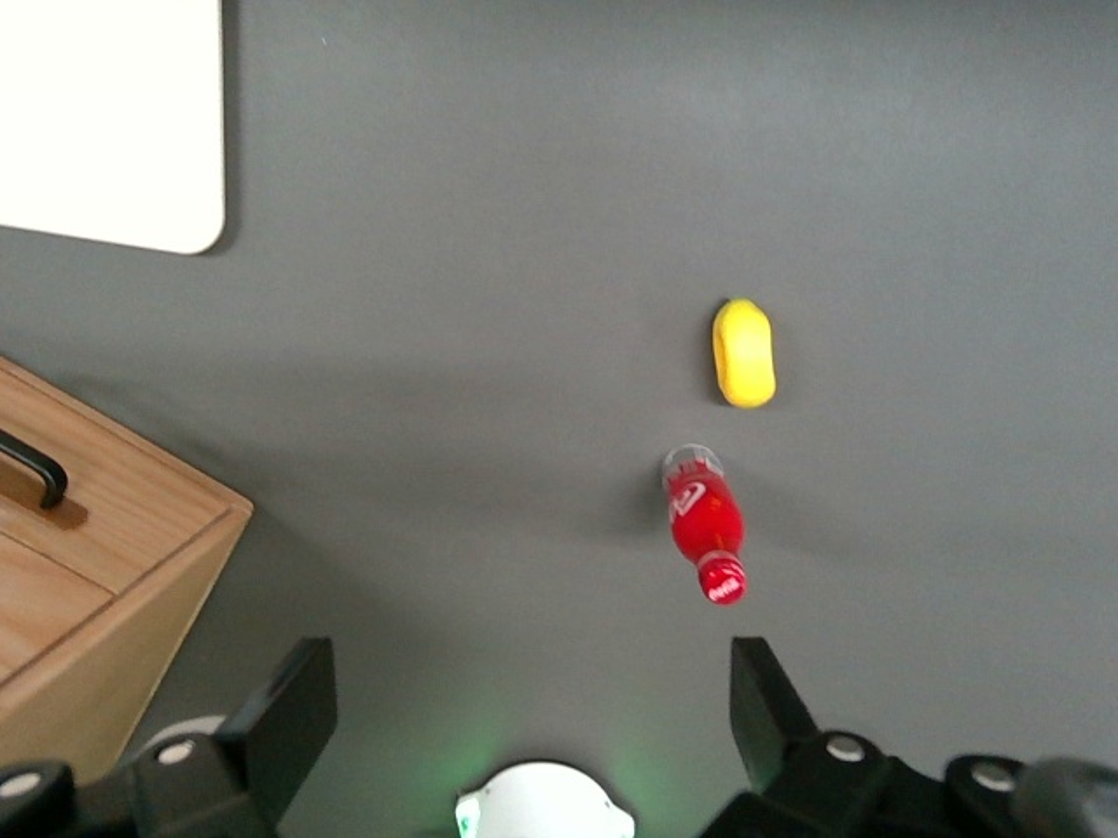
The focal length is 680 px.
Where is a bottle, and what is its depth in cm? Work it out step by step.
Pixel: (708, 524)
Opposite edges: (673, 538), (739, 511)
Apparent span = √((739 - 673)² + (538 - 511)²) = 71 px
Physical span ≈ 5.1 cm
Distance from the camera = focal length · physical span / apparent span = 680 · 5.1 / 71 = 48.8 cm
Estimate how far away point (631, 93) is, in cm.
49.6
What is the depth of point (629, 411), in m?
0.573
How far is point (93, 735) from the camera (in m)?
0.535
